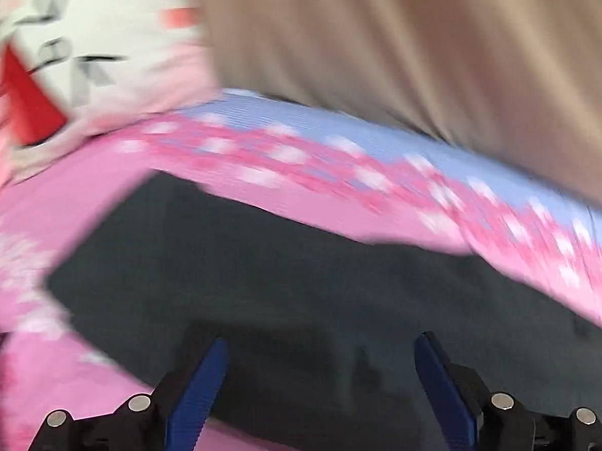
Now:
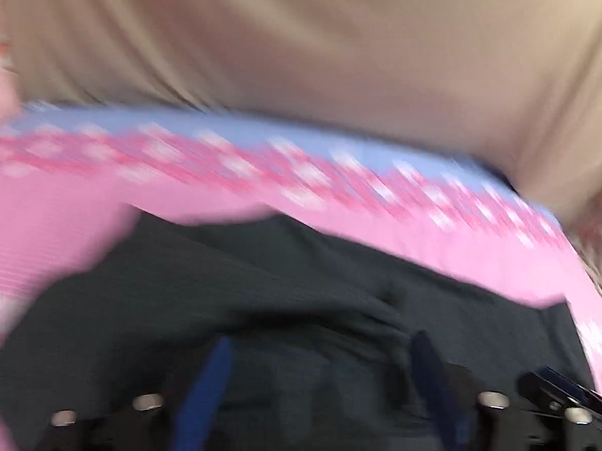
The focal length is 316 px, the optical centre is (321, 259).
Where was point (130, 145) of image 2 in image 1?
[410, 180]
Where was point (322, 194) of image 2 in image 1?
[579, 269]
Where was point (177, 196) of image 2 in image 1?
[489, 258]
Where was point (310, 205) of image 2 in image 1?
[576, 280]
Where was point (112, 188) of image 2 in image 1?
[423, 236]
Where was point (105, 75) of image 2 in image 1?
[351, 84]
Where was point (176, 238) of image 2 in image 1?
[521, 314]
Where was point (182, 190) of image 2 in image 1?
[491, 252]
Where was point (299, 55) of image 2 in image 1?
[568, 126]
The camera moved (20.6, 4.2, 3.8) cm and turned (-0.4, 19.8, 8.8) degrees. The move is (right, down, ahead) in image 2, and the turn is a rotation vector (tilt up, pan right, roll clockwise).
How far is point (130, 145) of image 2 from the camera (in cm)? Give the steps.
Same point in image 1: (410, 180)
Lens distortion: too large to triangulate
Depth ≈ 32.8 cm
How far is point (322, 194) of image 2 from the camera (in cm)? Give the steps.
Same point in image 1: (579, 269)
Lens distortion: too large to triangulate
Depth ≈ 35.9 cm
